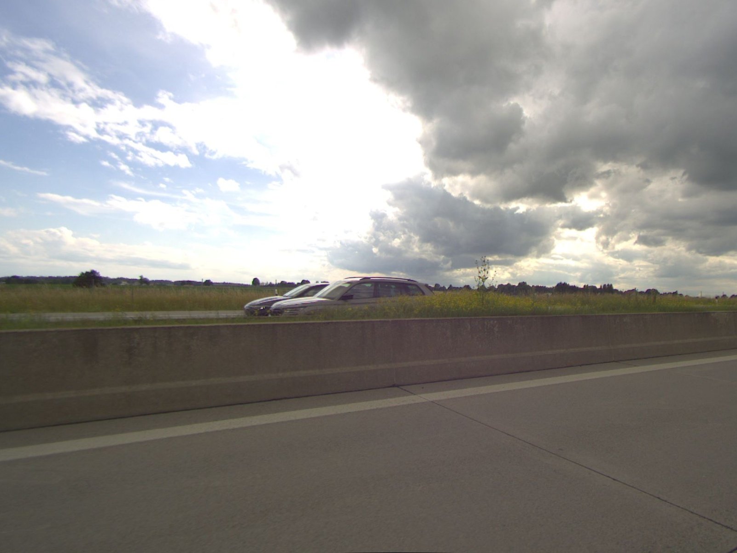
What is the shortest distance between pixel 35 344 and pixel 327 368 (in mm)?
3115

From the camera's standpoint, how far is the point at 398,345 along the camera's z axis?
6.61 m

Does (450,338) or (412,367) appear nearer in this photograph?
(412,367)

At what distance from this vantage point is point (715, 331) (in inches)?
420

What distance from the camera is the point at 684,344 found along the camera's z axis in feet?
32.5

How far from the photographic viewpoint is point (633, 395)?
5.78 meters

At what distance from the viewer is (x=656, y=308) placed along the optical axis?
34.1ft

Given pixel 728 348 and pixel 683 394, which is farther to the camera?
pixel 728 348

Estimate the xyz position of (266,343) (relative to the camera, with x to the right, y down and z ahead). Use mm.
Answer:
(-1258, 797, 5766)

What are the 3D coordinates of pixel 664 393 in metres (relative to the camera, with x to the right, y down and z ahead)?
(4.06, 1.54, 5.93)

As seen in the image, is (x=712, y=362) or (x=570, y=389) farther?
(x=712, y=362)

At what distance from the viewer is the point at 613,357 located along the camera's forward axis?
28.5ft

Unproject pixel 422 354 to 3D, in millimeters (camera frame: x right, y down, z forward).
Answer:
(821, 1123, 6798)

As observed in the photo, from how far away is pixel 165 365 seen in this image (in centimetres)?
523

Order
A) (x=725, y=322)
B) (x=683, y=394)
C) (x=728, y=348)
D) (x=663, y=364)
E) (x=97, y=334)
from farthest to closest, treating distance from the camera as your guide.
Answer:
(x=725, y=322)
(x=728, y=348)
(x=663, y=364)
(x=683, y=394)
(x=97, y=334)

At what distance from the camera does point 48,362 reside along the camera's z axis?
15.7 ft

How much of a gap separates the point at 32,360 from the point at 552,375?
6.71 meters

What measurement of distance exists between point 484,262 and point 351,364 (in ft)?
10.5

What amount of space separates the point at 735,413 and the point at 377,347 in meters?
4.45

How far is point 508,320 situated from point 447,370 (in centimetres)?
156

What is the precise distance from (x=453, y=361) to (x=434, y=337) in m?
0.46

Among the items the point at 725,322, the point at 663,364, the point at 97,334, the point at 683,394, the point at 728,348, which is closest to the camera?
the point at 97,334

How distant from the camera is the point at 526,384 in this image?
250 inches
